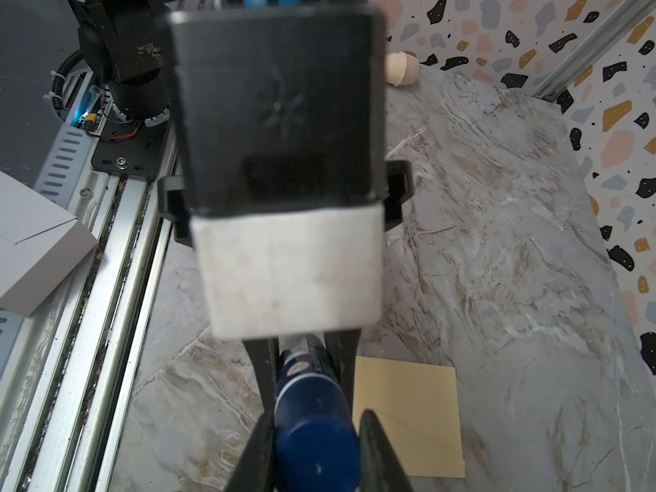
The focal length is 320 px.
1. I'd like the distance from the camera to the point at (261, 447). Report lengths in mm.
About 75 millimetres
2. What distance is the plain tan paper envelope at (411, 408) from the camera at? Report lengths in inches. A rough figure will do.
About 15 inches
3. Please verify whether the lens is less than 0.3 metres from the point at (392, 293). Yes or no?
No
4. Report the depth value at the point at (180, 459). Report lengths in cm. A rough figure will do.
About 29 centimetres
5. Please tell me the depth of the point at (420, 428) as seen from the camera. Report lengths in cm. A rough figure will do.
About 37 centimetres
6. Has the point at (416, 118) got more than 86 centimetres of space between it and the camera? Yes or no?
No
